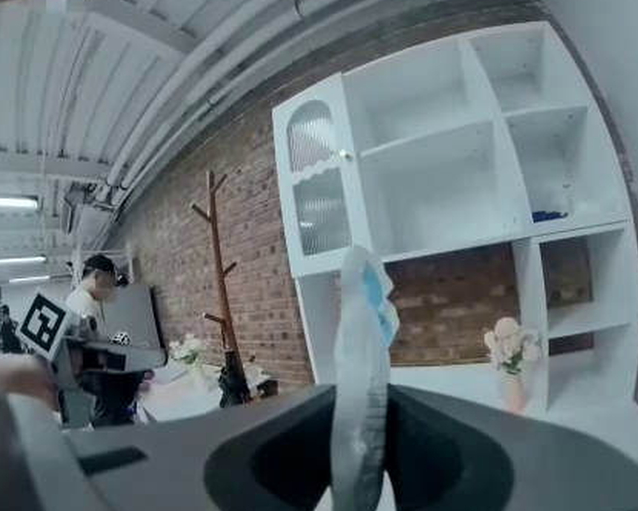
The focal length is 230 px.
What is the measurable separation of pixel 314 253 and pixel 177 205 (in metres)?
1.708

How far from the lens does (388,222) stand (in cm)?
79.1

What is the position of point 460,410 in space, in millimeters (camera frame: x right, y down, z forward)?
(47, 54, 61)

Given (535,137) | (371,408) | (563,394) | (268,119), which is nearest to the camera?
(371,408)

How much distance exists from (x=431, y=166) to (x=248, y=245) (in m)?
1.053

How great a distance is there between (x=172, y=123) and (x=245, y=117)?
23.90 inches

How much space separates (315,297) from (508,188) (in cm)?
70.6

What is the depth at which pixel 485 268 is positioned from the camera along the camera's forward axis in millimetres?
711

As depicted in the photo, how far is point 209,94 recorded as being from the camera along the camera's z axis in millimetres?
1403

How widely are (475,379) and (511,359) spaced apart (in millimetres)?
297

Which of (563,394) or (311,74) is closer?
(563,394)

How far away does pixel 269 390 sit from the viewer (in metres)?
1.311

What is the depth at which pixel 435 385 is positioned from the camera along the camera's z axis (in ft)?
2.239

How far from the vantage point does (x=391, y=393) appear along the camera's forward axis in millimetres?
88

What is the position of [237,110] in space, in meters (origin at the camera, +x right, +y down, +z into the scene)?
(-0.589, -1.003, 1.485)

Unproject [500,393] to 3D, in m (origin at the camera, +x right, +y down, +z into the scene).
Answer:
(0.543, 0.425, 0.508)

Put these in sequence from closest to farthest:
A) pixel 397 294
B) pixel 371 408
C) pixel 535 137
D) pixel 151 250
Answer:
pixel 371 408, pixel 535 137, pixel 397 294, pixel 151 250

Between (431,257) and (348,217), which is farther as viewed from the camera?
(431,257)

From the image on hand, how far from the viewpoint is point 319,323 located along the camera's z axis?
2.693 ft

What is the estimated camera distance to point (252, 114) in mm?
1389

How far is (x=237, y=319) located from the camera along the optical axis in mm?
1440

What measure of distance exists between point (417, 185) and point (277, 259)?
0.787 m

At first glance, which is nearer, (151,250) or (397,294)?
(397,294)
